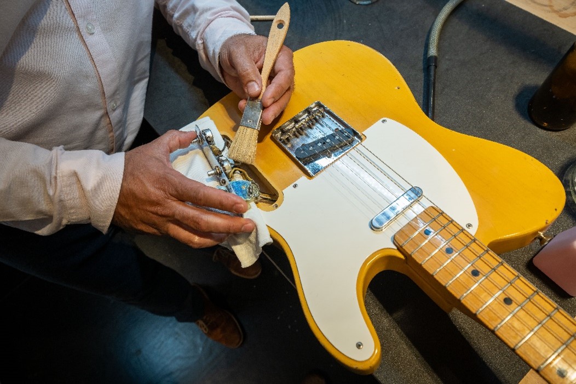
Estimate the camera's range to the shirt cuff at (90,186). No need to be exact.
462 mm

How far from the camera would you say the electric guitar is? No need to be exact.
477 mm

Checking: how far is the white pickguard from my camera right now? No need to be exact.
486 mm

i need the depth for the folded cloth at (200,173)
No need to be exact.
533 mm

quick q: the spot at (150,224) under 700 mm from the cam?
yes

